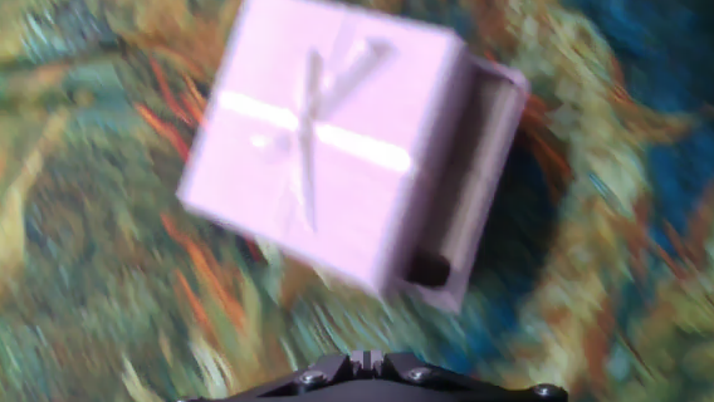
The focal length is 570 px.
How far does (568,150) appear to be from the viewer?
0.41 meters

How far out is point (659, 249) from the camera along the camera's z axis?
40.3cm

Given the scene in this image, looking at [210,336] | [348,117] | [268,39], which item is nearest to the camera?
[348,117]

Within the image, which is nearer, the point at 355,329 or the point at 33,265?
the point at 355,329

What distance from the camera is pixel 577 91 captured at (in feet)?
1.35

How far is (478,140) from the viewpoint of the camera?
35.7 cm

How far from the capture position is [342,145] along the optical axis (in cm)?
34.2

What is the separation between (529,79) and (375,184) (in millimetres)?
165

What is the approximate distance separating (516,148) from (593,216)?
7.5 cm

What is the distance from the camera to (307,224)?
1.141 feet

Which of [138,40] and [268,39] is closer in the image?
[268,39]

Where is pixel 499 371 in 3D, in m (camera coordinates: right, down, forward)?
(0.105, 0.125, 0.413)

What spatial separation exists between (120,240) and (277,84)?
196mm

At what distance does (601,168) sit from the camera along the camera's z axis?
1.342 feet

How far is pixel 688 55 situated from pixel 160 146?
0.40 meters

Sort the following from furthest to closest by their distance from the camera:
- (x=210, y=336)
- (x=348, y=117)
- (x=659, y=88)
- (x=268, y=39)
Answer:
(x=210, y=336) > (x=659, y=88) > (x=268, y=39) > (x=348, y=117)

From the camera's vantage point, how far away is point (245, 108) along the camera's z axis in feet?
1.22

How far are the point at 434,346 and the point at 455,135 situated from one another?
0.16m

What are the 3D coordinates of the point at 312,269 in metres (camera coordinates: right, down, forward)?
(-0.034, 0.052, 0.435)

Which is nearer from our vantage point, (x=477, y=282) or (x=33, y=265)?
(x=477, y=282)

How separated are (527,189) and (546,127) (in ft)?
0.15

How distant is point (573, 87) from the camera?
41.3 cm

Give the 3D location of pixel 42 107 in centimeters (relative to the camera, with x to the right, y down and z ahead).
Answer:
(-25.1, -7.5, 46.4)
